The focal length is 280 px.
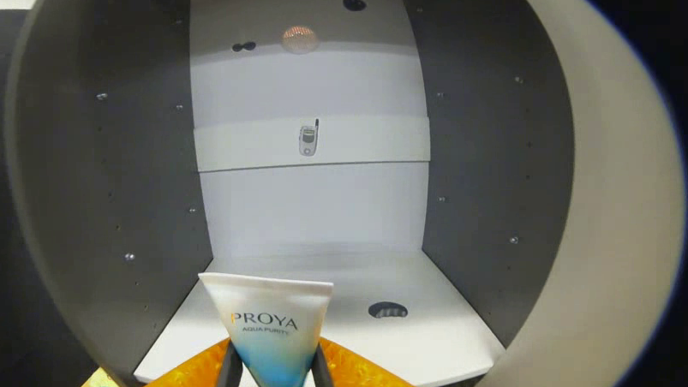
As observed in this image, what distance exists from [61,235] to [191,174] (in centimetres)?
25.5

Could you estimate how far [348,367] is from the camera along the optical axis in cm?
9.8

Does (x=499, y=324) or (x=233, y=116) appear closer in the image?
(x=499, y=324)

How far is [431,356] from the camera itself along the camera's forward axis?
209mm

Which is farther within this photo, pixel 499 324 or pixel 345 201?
pixel 345 201

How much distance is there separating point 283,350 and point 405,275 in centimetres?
29.8

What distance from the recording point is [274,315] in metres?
0.094

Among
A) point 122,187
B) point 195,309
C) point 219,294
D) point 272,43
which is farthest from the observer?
point 272,43

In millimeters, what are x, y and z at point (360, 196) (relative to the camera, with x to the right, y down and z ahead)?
(25, 5, 423)

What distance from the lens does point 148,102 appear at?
238 millimetres

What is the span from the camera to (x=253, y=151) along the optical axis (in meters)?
0.390

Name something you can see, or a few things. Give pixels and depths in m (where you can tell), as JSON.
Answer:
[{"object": "cabinet door", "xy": [607, 227]}, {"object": "white-and-blue tube", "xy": [271, 334], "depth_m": 0.097}, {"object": "mobile phone", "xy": [308, 139], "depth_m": 0.398}, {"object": "white back panel", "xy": [311, 86], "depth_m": 0.386}]

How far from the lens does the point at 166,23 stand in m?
0.257

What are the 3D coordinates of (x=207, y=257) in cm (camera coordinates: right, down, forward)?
(-20.8, 11.2, 38.6)

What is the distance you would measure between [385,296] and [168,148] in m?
0.336

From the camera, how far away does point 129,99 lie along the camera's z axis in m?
0.201

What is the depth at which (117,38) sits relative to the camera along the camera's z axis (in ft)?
0.532

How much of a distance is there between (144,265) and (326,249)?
0.278m
